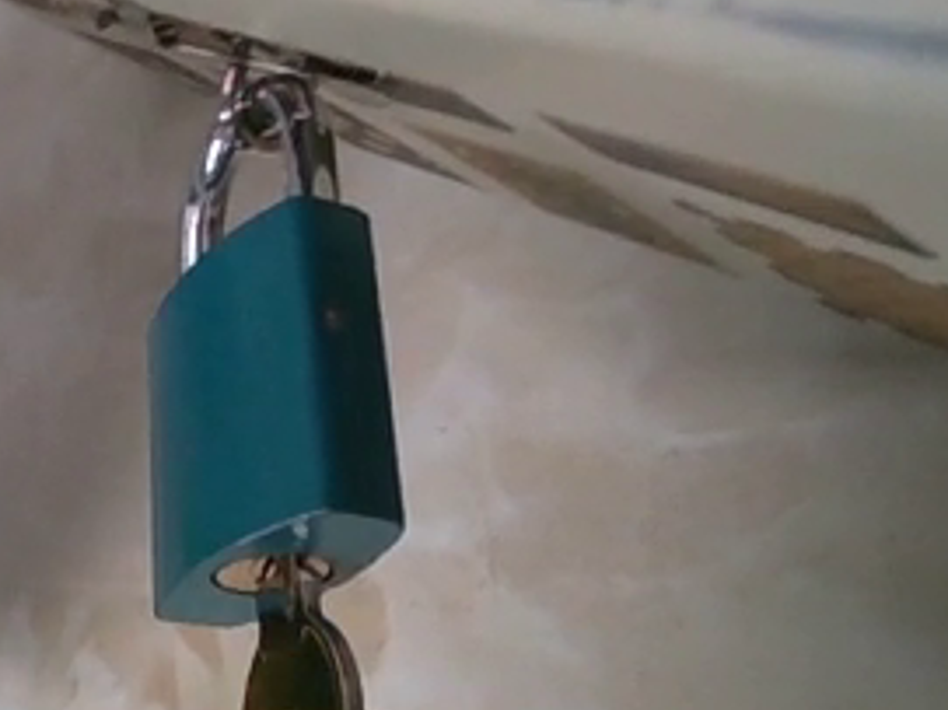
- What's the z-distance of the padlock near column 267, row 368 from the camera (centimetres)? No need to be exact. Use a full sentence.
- The depth of the padlock near column 267, row 368 is 9 cm.
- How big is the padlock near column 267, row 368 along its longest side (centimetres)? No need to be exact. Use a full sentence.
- From one end to the other, the padlock near column 267, row 368 is roughly 4 cm.
